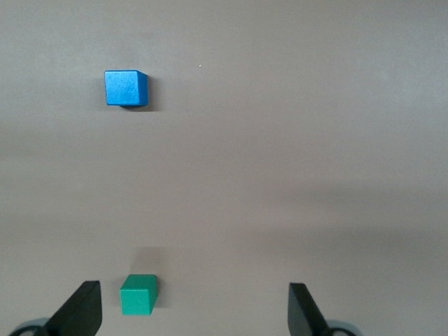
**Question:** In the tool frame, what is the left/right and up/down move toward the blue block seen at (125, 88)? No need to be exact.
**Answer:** Left by 121 millimeters, then up by 149 millimeters

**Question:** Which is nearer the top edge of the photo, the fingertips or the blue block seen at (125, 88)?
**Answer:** The blue block seen at (125, 88)

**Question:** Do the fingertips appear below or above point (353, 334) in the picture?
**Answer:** Above

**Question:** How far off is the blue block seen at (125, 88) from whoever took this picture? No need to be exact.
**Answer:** 456 millimeters

